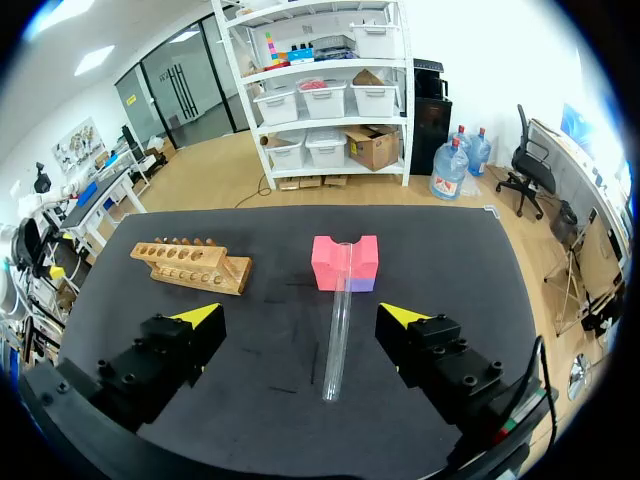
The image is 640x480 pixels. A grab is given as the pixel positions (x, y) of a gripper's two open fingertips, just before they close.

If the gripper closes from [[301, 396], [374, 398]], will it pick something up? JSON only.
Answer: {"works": false, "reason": "off_balance"}

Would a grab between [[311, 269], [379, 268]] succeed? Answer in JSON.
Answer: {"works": true}

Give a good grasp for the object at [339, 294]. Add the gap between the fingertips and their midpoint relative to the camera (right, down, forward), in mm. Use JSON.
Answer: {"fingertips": [[310, 280], [380, 277]], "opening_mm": 90, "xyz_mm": [49, 60, 260]}

